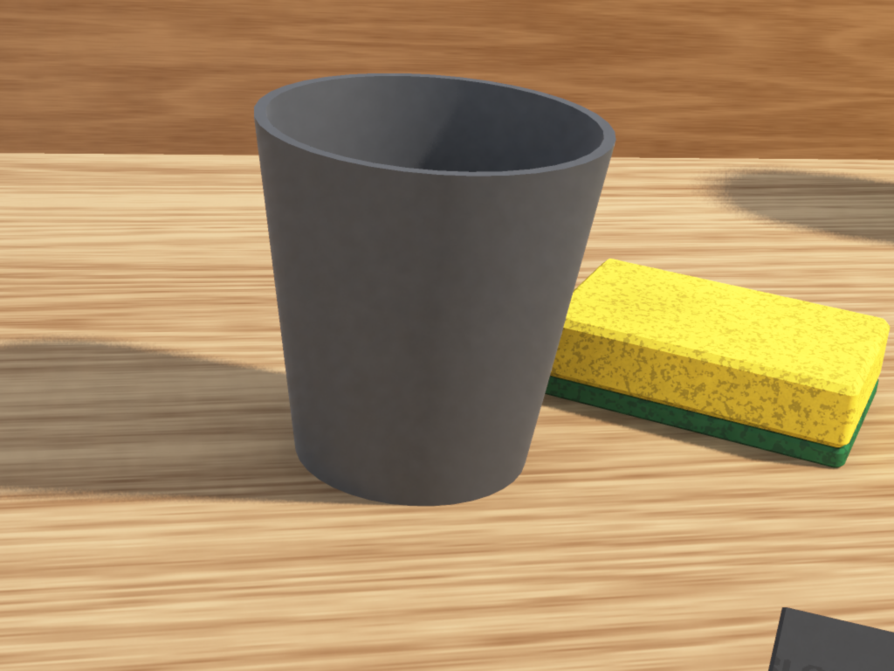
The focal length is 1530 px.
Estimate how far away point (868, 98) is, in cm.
100.6
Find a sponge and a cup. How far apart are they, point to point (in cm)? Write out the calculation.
Sponge: at (720, 360), depth ≈ 43.4 cm
Cup: at (423, 272), depth ≈ 35.7 cm
Gap in the image plane ≈ 8.6 cm
Depth gap = 43.4 − 35.7 = 7.7 cm
Straight-line distance = √(gap in the image plane² + depth gap²) = √(8.6² + 7.7²) = 11.5 cm
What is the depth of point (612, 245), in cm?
58.7
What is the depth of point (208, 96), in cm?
91.0
